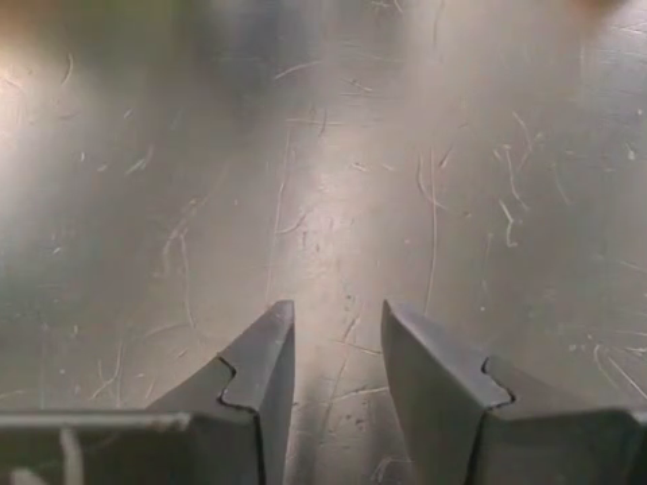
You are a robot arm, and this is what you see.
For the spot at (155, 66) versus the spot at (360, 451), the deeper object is the spot at (155, 66).
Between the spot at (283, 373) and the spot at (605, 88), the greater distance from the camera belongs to the spot at (605, 88).
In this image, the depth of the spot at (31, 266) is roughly 17 centimeters.
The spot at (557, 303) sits 15 centimeters from the camera.
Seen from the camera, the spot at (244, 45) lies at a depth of 23 centimeters.
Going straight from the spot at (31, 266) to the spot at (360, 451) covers 14 centimeters.
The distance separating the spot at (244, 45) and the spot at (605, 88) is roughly 17 centimeters.
